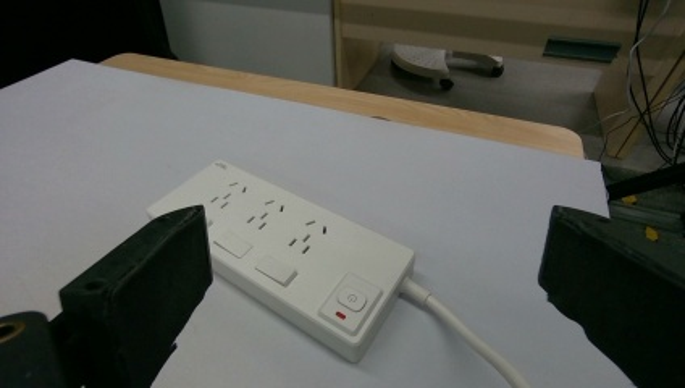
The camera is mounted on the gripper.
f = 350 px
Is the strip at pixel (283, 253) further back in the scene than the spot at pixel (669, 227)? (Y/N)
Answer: N
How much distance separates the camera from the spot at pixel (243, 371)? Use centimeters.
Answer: 22.2 centimeters
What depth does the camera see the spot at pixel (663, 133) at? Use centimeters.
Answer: 133.5 centimeters
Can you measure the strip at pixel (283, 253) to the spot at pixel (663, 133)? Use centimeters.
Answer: 168.9 centimeters
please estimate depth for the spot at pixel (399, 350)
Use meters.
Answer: 0.231 meters
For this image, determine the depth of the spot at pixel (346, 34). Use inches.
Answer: 57.5 inches
